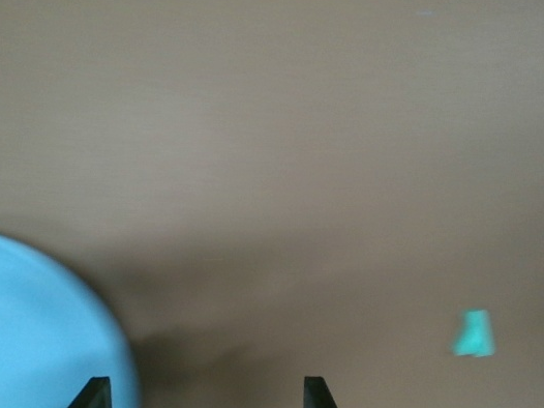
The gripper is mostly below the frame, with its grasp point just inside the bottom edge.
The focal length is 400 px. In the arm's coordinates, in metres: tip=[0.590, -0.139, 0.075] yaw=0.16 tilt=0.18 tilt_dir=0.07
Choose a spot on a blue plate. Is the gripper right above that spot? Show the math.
Blue plate: pixel (3, 332)
Where the gripper would land: (191, 326)
Error right in the picture ≈ -0.105 m
Error up in the picture ≈ 0.007 m
Picture right, in the arm's axes = (cos(yaw), sin(yaw)) = (cos(0.16), sin(0.16)) = (0.987, 0.159)
Picture up, in the arm's axes = (-sin(yaw), cos(yaw)) = (-0.159, 0.987)
Move = error right * picture right + error up * picture up = -0.105 * (0.987, 0.159) + 0.007 * (-0.159, 0.987) = (-0.105, -0.010) m
New position = tip + move = (0.590, -0.139) + (-0.105, -0.010) = (0.485, -0.149) m
Length of the move = sqrt((-0.105)^2 + (-0.010)^2) = 0.105 m
Lined up (within 0.02 m)? 0.105 >= 0.02, so no
